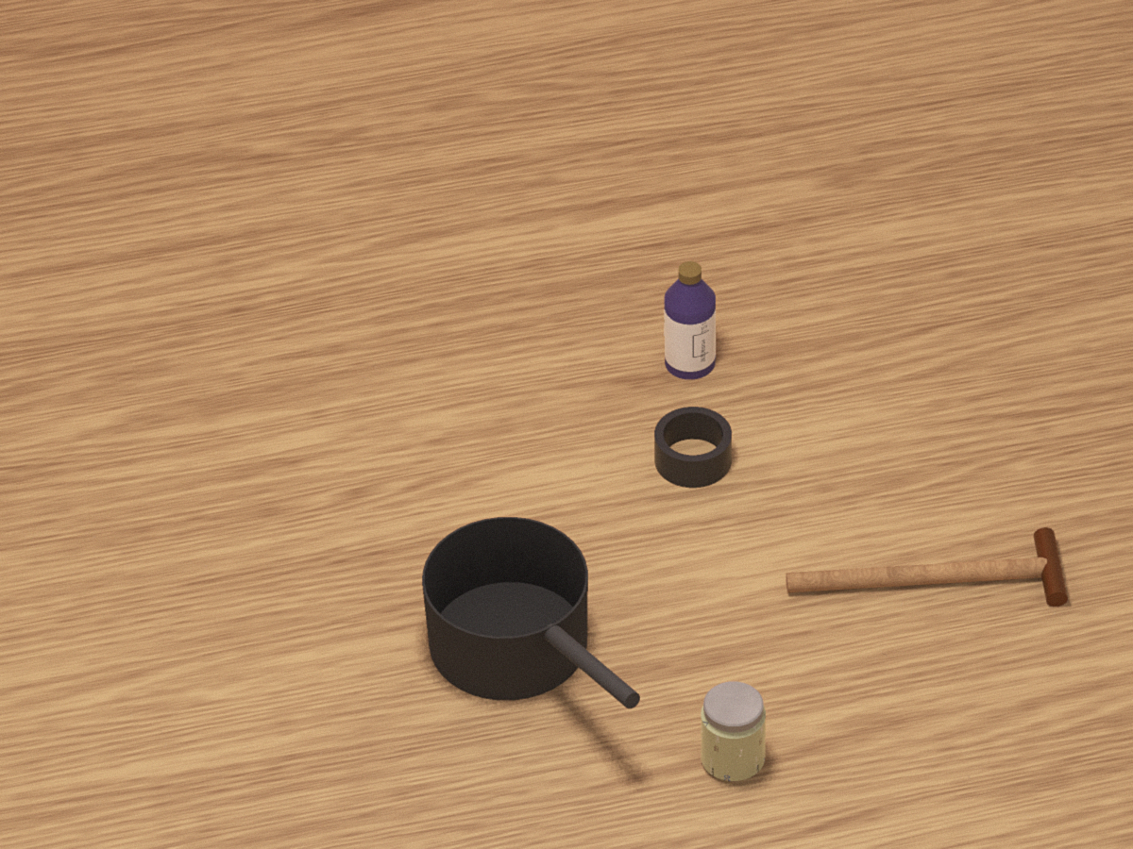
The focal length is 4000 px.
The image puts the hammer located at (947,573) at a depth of 16 feet.
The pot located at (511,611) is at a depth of 16 feet.
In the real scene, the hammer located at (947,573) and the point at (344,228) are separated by 3 feet, point to point.
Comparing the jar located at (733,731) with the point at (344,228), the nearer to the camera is the jar located at (733,731).
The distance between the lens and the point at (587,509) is 17 feet.
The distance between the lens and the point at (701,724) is 15 feet.
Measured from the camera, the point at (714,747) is 15 feet away.
